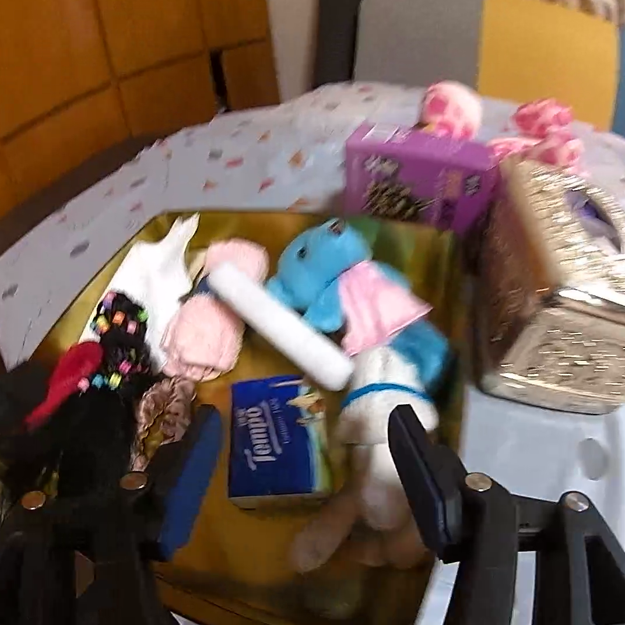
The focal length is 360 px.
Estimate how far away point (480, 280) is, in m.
0.244
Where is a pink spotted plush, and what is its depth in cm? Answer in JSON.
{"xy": [450, 111], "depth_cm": 30.0}
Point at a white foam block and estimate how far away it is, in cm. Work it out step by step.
Location: (320, 359)
Edges: (268, 340), (292, 311)
Size in the image = sqrt((292 - 268)^2 + (340 - 311)^2) = 38 px
Physical size: about 2.0 cm
Distance = focal length * physical size / size in the image = 360 * 2.0 / 38 = 18.9 cm
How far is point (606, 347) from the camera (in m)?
0.143
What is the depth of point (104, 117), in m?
0.777
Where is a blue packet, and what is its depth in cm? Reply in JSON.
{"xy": [278, 462], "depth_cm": 17.0}
